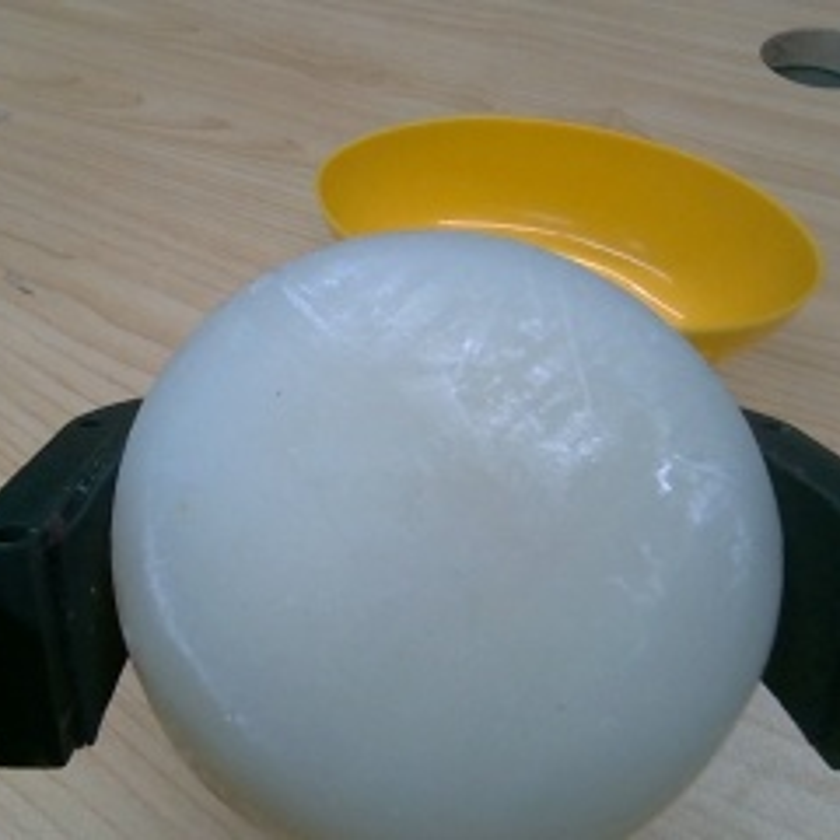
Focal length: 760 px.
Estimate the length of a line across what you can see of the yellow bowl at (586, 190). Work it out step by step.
Actual size ≈ 12.4 cm
Edges: (357, 143), (809, 292)
Size in pixels = √((809 - 357)² + (292 - 143)²) = 476 px
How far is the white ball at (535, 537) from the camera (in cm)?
7.4
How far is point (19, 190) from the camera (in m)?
0.31
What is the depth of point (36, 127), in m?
0.34
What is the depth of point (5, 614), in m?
0.07
